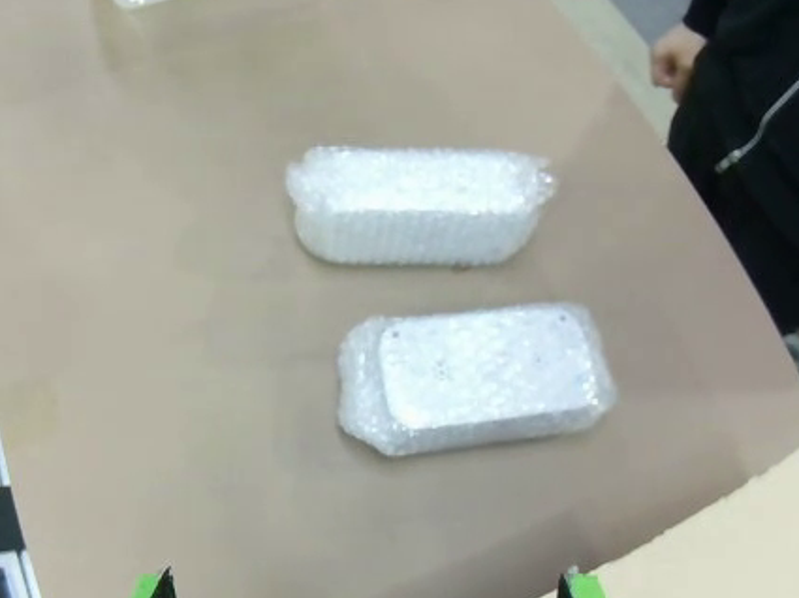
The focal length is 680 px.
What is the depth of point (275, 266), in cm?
48.9
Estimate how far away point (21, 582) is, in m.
0.545
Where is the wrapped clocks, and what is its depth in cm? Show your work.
Pixel: (420, 207)
Edge pixels: (292, 205), (542, 209)
Size in the image = √((542 - 292)² + (209 - 205)²) = 250 px
Actual size ≈ 16.6 cm
Distance from the camera = focal length · actual size / size in the image = 680 · 16.6 / 250 = 45.2 cm
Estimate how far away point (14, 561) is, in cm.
54.8
